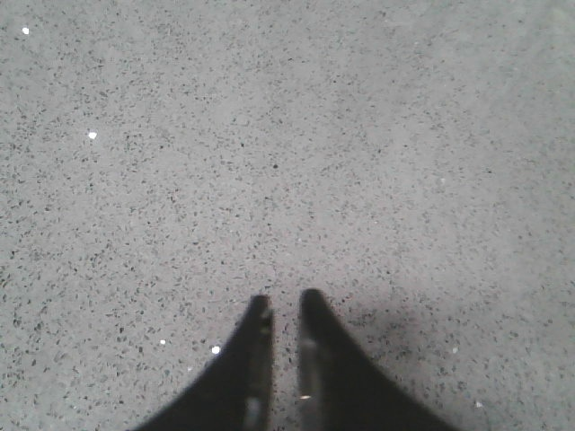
Query: Seen from the camera, which is farther off, the spot at (33, 320) or the spot at (304, 312)?
Result: the spot at (33, 320)
Query: Could you estimate how far the spot at (441, 391) is from the camera?
Result: about 23.8 cm
Query: Using depth, how far is the spot at (33, 320) from the spot at (304, 312)?
Result: about 18.9 cm
Query: Which is closer: the spot at (437, 219), the spot at (565, 122)?
Result: the spot at (437, 219)
Query: Can you tell how far the spot at (485, 255) is from the camera?
Result: about 27.7 cm
